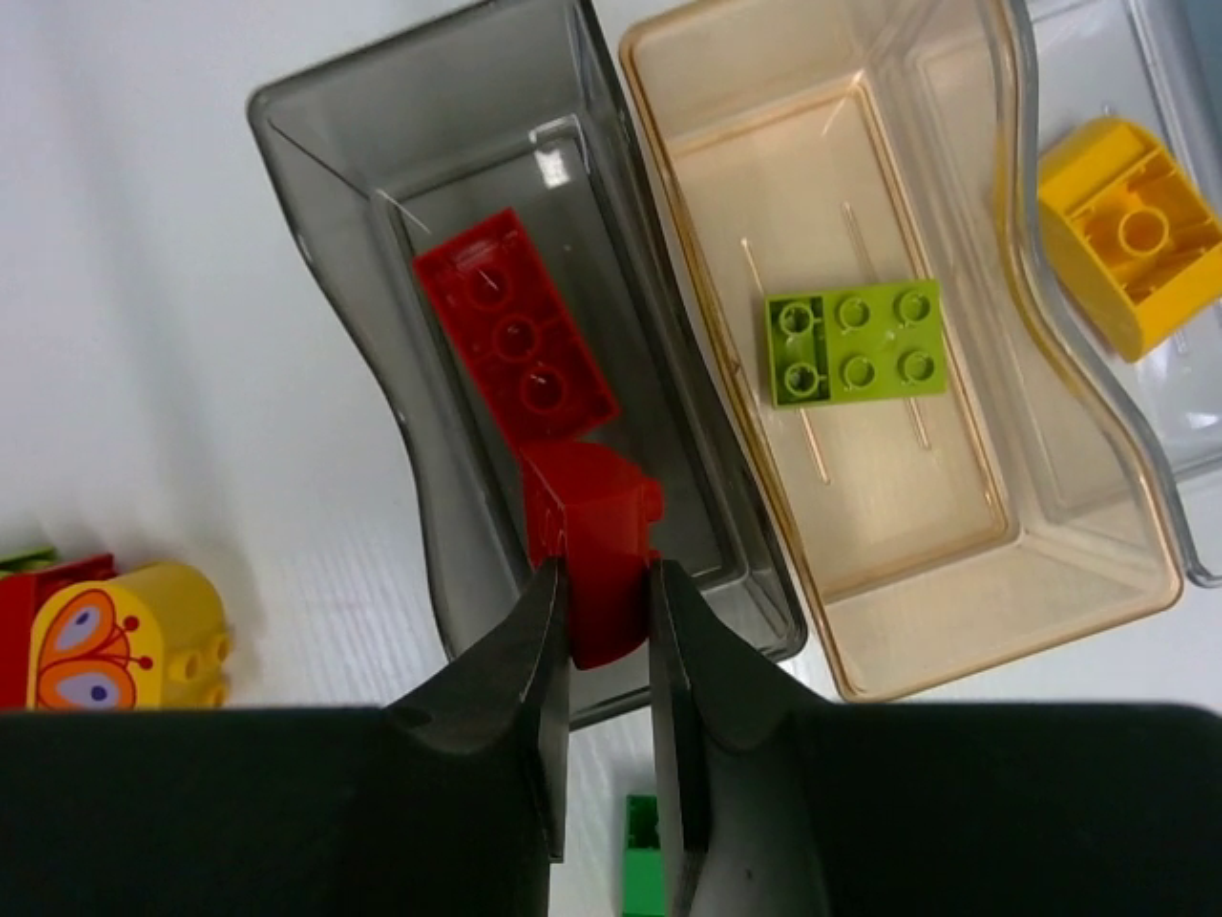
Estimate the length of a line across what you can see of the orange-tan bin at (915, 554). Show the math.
Physical size ≈ 8.5 cm
Edges: (715, 375), (1048, 271)
Size in the image = √((1048 - 715)² + (375 - 271)²) = 349 px
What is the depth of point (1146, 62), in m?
0.218
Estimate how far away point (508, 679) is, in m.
0.087
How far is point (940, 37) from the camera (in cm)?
22.0
